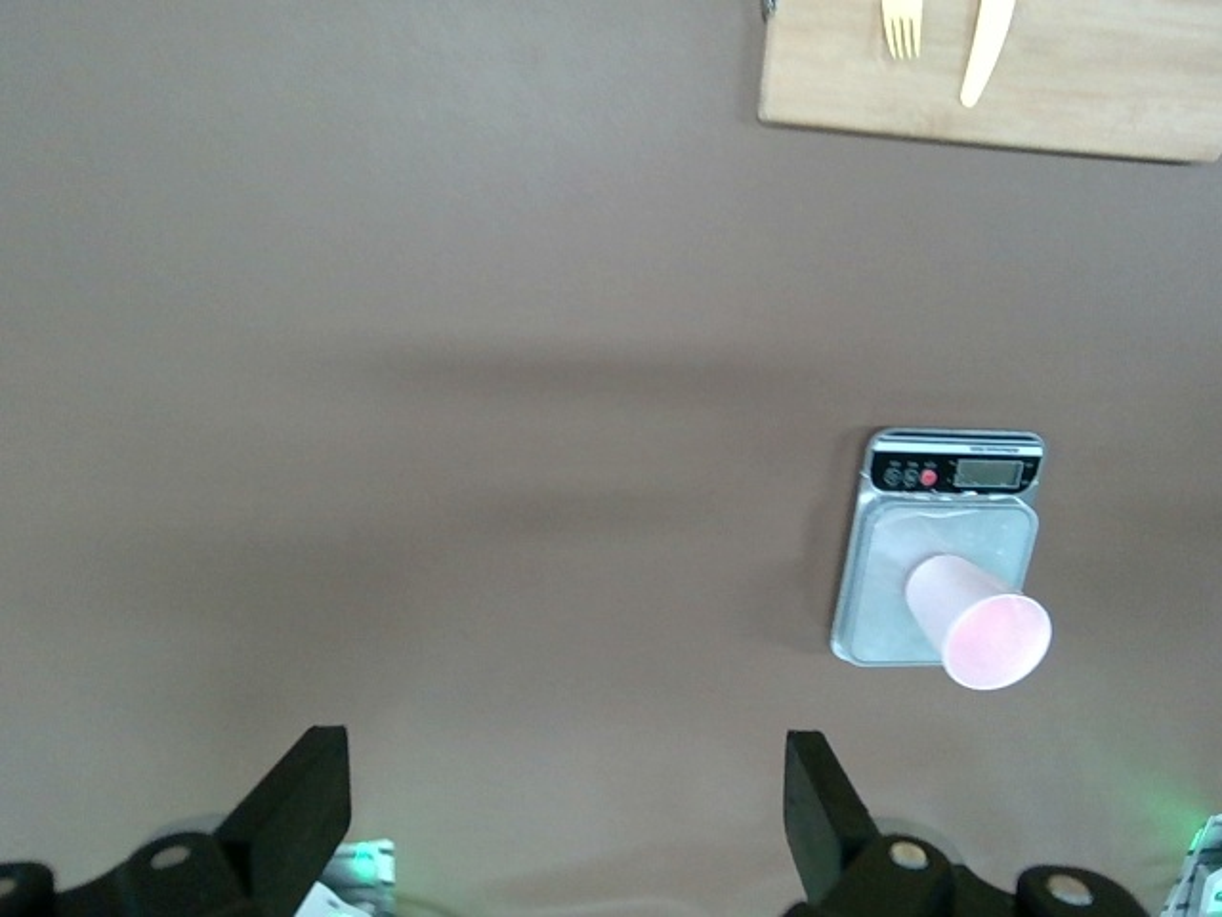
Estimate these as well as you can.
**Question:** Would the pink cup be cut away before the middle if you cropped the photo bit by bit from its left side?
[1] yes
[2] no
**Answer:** 2

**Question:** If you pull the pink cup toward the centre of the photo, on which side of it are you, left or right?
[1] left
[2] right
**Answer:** 1

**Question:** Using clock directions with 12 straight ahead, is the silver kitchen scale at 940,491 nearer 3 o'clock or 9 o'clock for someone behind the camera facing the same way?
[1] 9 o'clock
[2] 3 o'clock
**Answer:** 2

